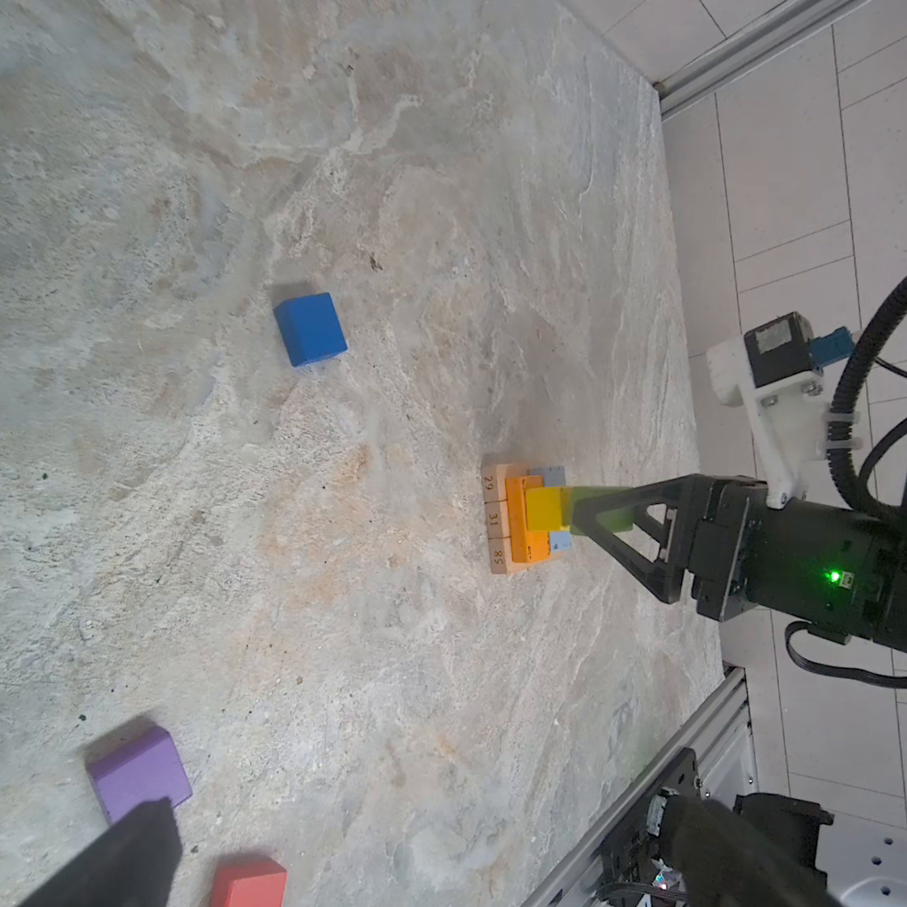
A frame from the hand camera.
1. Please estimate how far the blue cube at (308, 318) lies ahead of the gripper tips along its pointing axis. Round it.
It's 24 cm.
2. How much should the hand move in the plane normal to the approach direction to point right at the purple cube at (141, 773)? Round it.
Move 11 cm to the left and 10 cm down.
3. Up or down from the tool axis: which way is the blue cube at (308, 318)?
In the gripper's own frame, the vertical direction toward the blue cube at (308, 318) is up.
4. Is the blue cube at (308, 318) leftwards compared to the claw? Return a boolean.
True
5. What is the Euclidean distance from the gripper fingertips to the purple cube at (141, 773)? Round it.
Around 18 cm, I'd say.
